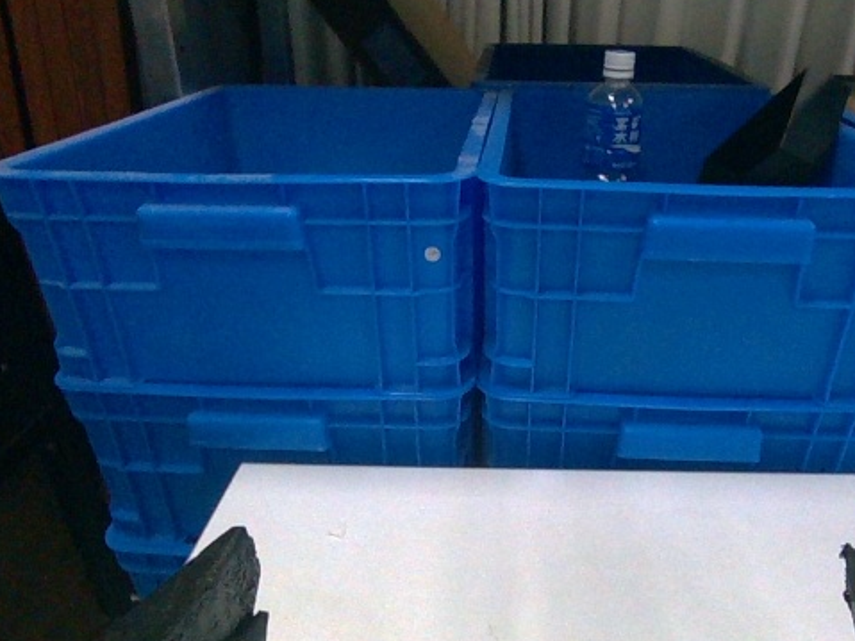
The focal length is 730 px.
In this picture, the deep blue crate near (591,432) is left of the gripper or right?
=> Going by the photo, right.
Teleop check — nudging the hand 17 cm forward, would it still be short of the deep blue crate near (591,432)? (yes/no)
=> Yes
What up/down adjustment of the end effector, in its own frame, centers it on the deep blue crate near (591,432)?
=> Move 23.0 cm down.
